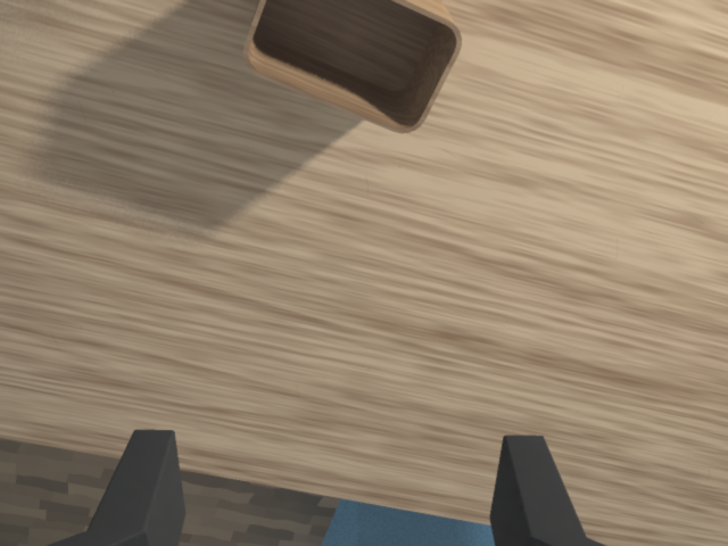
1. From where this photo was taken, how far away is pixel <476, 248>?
0.549 meters.
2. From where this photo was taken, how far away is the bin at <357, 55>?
0.467 meters.
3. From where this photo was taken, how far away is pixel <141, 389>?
0.604 meters.
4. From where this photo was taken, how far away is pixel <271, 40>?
0.459 meters.
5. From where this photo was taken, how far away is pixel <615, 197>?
0.532 meters.
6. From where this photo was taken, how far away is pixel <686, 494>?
0.700 meters.
